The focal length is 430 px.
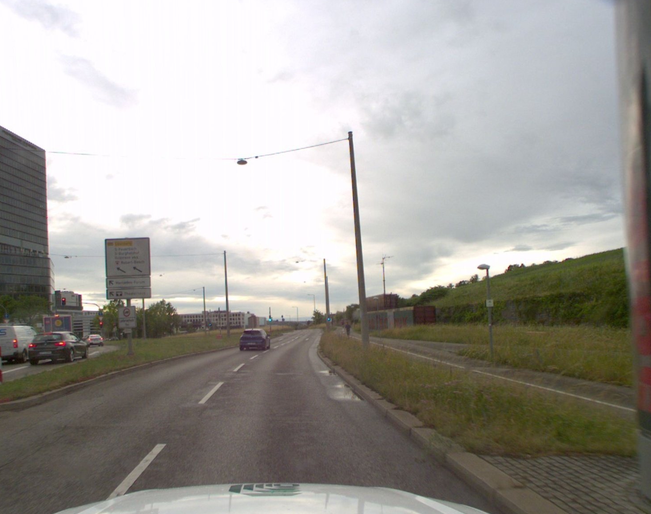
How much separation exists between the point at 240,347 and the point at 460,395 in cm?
2251

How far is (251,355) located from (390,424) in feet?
47.9

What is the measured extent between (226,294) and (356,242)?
122 ft

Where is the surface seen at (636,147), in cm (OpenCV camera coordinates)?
(221, -75, 370)

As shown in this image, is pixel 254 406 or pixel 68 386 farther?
pixel 68 386

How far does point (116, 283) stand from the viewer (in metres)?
18.9

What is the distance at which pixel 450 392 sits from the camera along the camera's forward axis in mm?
6381

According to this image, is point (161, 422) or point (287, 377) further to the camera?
point (287, 377)

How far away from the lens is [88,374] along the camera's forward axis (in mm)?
10760

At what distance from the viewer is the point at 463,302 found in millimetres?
50632

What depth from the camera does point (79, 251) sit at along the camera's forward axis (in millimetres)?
18382

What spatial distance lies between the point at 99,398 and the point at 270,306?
186ft

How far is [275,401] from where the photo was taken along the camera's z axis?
7.91 meters

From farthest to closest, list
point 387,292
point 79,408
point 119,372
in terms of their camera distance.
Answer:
1. point 387,292
2. point 119,372
3. point 79,408

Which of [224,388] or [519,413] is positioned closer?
[519,413]

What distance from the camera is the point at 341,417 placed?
21.8 ft

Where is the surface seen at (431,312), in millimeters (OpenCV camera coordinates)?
(11849, 6540, 52378)

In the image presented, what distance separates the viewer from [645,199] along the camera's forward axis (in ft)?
11.8

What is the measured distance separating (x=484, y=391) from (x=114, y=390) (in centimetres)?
756

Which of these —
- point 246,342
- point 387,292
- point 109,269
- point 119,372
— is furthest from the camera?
point 387,292

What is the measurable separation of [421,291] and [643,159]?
62745mm

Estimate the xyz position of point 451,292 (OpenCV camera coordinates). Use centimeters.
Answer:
(1643, 508, 6176)

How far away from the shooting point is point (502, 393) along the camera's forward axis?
629cm
